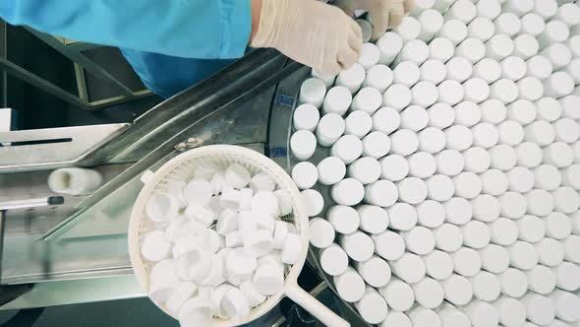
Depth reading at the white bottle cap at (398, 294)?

522 mm

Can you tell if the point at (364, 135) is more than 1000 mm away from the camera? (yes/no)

No

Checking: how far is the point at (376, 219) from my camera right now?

527 mm

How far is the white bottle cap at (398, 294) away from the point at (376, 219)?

98 mm

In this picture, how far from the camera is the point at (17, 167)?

537 mm

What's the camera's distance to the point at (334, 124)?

532 mm

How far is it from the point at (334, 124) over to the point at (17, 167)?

410 mm

